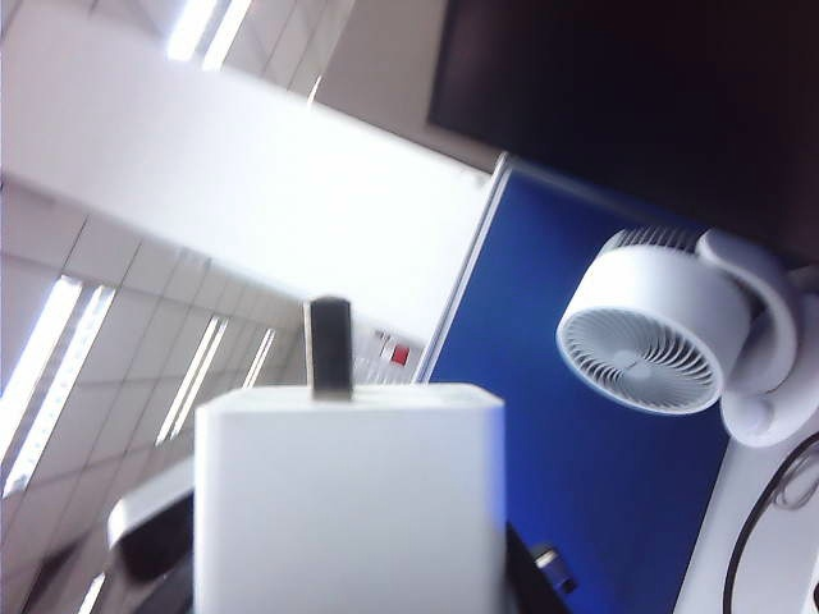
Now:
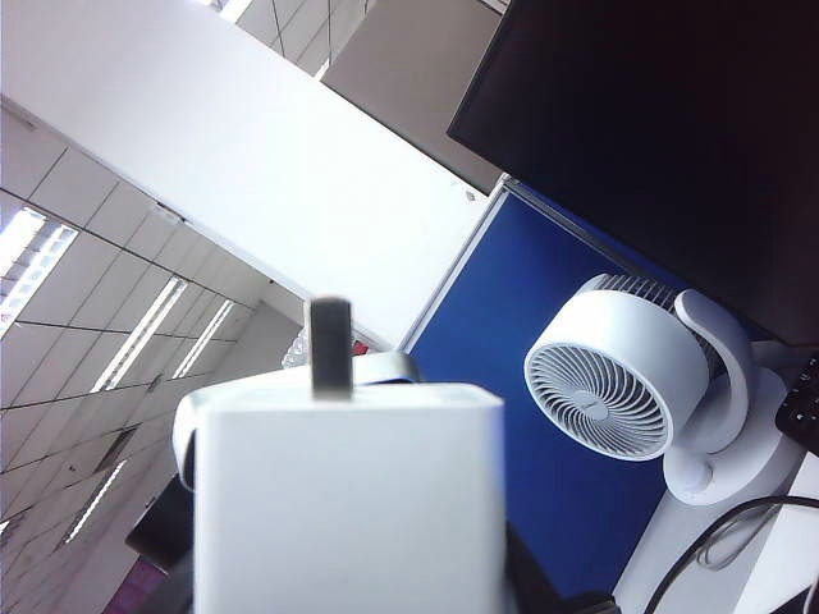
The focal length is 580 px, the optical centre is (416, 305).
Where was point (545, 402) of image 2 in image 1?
[587, 370]
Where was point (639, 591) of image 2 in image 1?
[722, 540]
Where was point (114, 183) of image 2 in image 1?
[140, 237]
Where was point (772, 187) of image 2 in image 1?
[764, 108]
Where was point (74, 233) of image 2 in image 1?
[112, 292]
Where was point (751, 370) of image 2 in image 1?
[794, 299]
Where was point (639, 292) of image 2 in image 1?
[660, 241]
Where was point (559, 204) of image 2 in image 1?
[555, 170]
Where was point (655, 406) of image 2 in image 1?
[699, 354]
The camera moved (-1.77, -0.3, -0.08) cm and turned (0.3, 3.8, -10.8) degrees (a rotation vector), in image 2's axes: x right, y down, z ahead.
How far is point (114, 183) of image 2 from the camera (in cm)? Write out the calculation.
In image 1: (140, 237)
Lens distortion: small
Without the rotation = (140, 237) rotated by (-0.3, -3.8, 10.8) degrees = (110, 182)
Disparity in x = 110 − 114 = -4 px, too small to triangulate
Depth by eye ≈ 227.0 cm
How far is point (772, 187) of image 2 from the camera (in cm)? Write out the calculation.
In image 1: (764, 108)
Lens distortion: small
Without the rotation = (764, 108) rotated by (-0.3, -3.8, 10.8) degrees = (742, 181)
Disparity in x = 742 − 772 = -30 px
Pixels from centre = 742 − 416 = 326 px
Depth = (focal length × move right − pixels from centre × move ahead) ÷ disparity = (580 × (-1.77) − 326 × (-0.08)) ÷ (-30) = (-1026.6 − (-26.08)) ÷ (-30) = -1000.52 ÷ (-30) = 33.4 cm
